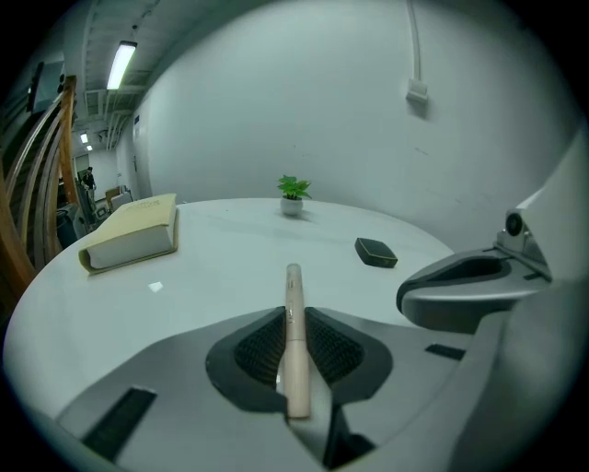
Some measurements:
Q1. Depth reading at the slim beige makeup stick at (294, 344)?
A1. 9.0 cm

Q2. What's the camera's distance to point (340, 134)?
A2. 54.6 cm

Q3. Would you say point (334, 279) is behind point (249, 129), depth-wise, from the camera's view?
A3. No

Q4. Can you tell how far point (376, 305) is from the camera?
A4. 15.1 cm

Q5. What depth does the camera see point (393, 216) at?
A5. 59.1 cm

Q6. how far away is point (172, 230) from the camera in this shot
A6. 20.7 cm

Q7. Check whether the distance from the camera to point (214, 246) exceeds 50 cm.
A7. No

